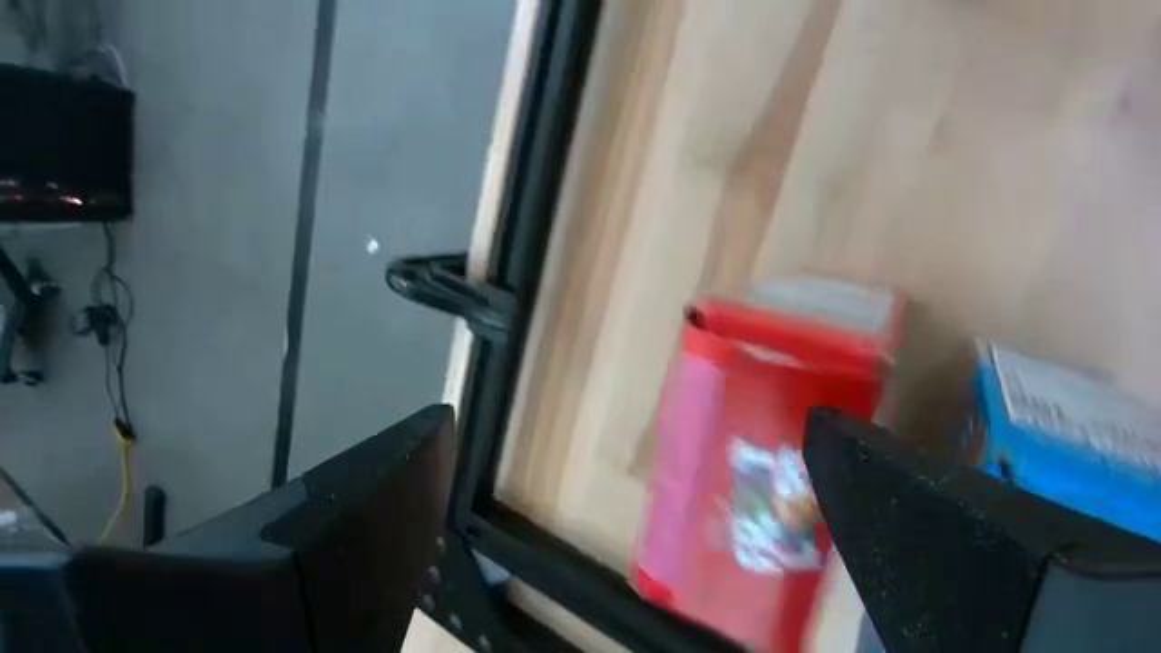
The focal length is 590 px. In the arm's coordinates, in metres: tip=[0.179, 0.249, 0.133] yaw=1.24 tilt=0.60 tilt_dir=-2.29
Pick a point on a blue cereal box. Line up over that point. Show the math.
Blue cereal box: at (1062, 434)
Where the gripper would land: (674, 412)
Error right in the picture ≈ 0.068 m
Error up in the picture ≈ -0.002 m
Picture right, in the arm's axes = (cos(yaw), sin(yaw)) = (cos(1.24), sin(1.24)) = (0.325, 0.946)
Picture up, in the arm's axes = (-sin(yaw), cos(yaw)) = (-0.946, 0.325)
Move = error right × picture right + error up × picture up = 0.068 × (0.325, 0.946) + (-0.002) × (-0.946, 0.325) = (0.024, 0.064) m
Target = tip + move = (0.179, 0.249) + (0.024, 0.064) = (0.203, 0.313) m
Length of the move = √(0.024² + 0.064²) = 0.068 m
Lined up before the move (within 0.02 m)? 0.068 ≥ 0.02, so no
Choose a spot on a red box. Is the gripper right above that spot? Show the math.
Red box: at (788, 350)
Where the gripper would land: (674, 412)
Error right in the picture ≈ 0.023 m
Error up in the picture ≈ 0.014 m
Picture right, in the arm's axes = (cos(yaw), sin(yaw)) = (cos(1.24), sin(1.24)) = (0.325, 0.946)
Picture up, in the arm's axes = (-sin(yaw), cos(yaw)) = (-0.946, 0.325)
Move = error right × picture right + error up × picture up = 0.023 × (0.325, 0.946) + 0.014 × (-0.946, 0.325) = (-0.006, 0.026) m
Target = tip + move = (0.179, 0.249) + (-0.006, 0.026) = (0.173, 0.275) m
Length of the move = √((-0.006)² + 0.026²) = 0.027 m
Lined up (within 0.02 m)? 0.027 ≥ 0.02, so no
